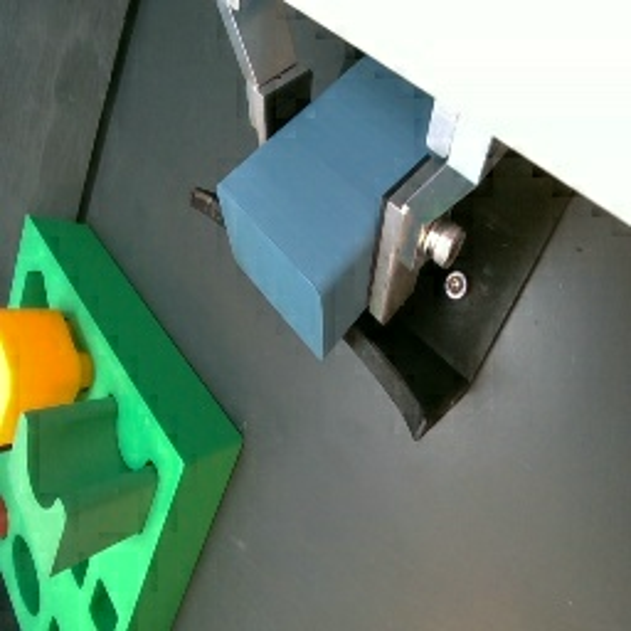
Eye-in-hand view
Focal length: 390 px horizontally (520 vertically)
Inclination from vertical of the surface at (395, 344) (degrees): 1
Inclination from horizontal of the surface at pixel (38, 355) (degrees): 89
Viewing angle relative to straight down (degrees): 31
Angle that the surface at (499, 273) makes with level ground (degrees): 2
